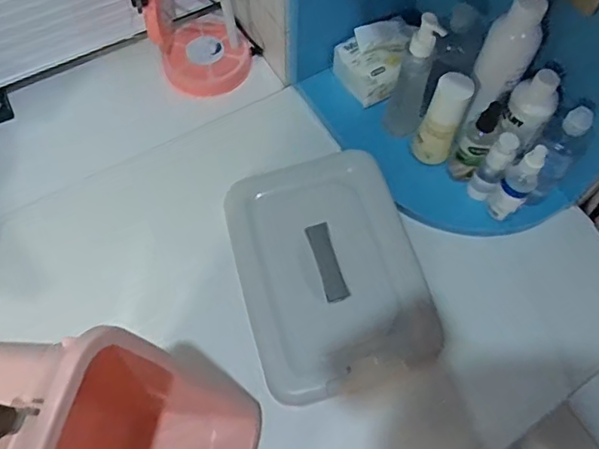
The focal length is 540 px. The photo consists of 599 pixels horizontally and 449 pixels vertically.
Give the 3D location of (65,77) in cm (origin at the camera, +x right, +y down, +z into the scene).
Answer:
(-34.4, -21.7, 79.7)

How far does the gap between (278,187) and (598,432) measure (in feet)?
2.614

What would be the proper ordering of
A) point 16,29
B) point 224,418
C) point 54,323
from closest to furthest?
point 224,418, point 54,323, point 16,29

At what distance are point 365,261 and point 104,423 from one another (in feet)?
1.074

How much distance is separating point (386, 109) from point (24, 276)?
497mm

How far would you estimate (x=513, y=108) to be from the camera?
0.626m

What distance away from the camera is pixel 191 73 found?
78.0 centimetres

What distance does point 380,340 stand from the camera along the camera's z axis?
2.020 ft

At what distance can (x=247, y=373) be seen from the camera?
24.40 inches

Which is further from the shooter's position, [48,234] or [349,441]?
[48,234]

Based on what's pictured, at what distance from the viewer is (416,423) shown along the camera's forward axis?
0.589m

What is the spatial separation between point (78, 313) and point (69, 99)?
0.313 metres

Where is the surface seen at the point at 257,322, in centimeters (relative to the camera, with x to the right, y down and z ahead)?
(-4.8, 11.2, 63.5)

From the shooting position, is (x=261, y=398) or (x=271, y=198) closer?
(x=261, y=398)

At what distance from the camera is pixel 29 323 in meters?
0.653

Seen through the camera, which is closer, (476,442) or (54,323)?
(476,442)

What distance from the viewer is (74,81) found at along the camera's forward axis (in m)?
0.791

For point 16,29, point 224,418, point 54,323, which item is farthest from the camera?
point 16,29

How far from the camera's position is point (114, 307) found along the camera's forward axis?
2.203 feet

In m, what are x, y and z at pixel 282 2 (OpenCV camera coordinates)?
(-0.021, -0.287, 0.682)

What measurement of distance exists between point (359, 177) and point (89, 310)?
36.3 cm

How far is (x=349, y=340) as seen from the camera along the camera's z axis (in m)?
0.619

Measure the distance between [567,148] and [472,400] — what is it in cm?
29.8
